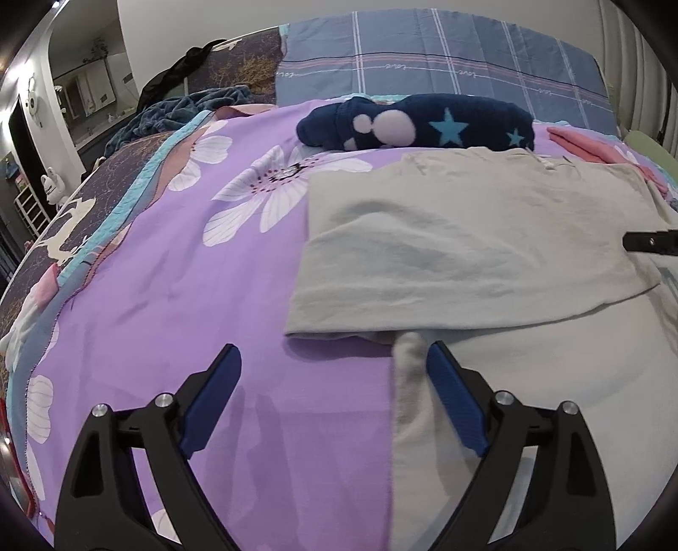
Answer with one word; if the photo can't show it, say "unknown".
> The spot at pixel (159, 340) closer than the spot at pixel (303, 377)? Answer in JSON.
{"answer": false}
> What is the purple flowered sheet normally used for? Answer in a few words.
Covering a bed
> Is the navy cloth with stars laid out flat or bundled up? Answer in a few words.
Bundled up
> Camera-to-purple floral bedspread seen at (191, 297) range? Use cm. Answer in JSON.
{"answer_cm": 19.8}
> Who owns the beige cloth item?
Unknown
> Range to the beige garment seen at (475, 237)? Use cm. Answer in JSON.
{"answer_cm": 15.8}
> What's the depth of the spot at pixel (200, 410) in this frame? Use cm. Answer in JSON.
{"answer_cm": 6.9}
